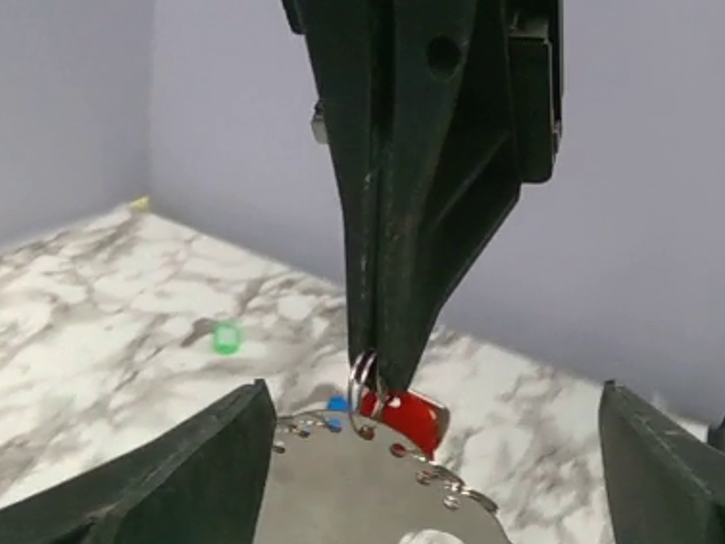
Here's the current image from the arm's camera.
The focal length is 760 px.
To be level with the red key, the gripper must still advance 23 mm.
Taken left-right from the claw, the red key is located 8 mm left.
